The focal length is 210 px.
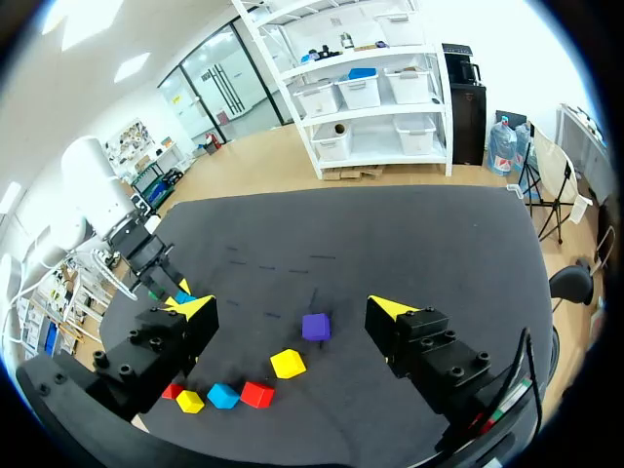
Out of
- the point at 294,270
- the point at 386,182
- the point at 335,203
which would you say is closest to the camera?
the point at 294,270

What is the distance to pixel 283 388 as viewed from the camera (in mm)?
213

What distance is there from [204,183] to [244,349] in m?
3.291

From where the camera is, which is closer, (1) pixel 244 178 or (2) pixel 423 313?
(2) pixel 423 313

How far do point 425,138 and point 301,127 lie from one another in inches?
36.87

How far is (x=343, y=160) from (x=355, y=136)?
0.448m

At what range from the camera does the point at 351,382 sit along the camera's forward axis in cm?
19.2

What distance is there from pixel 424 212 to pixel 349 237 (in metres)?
0.146

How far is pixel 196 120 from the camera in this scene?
3596mm

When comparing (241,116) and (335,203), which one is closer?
(335,203)

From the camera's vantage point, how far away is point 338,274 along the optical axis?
12.15 inches

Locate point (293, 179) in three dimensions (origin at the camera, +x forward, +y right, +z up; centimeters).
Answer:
(202.0, -5.2, 47.4)

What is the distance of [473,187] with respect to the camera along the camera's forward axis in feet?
0.972

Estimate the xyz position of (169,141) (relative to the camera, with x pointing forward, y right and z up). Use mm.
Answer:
(3596, -2859, 1885)

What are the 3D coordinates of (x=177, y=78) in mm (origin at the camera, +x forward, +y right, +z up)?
(2801, -2453, 3020)

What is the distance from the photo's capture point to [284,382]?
219 millimetres

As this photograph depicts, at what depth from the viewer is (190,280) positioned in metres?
0.438

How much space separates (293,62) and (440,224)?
2.167m

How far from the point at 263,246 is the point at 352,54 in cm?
129.5

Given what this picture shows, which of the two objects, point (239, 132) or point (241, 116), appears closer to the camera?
point (241, 116)

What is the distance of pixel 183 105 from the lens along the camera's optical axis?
10.914 feet

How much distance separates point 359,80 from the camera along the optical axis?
3.393ft

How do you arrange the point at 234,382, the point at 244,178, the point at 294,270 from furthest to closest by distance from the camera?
the point at 244,178, the point at 294,270, the point at 234,382
